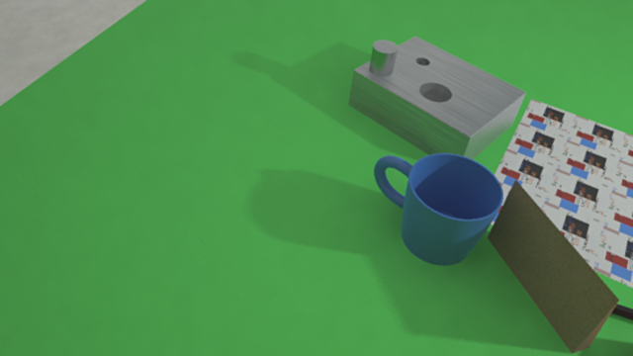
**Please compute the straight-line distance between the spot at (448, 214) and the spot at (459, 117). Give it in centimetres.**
Roughly 9 centimetres.

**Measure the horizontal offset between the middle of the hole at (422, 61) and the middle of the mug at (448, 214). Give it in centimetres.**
Roughly 20 centimetres.

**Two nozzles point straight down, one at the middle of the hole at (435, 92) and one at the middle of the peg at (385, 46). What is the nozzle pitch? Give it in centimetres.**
Roughly 6 centimetres.

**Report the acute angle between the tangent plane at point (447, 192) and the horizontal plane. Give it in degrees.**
Roughly 83 degrees.

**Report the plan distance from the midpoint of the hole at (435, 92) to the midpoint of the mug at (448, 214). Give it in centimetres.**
Roughly 14 centimetres.

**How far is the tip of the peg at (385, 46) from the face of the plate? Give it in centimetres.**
Roughly 3 centimetres.

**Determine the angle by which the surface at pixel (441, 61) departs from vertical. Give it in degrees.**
Roughly 90 degrees.

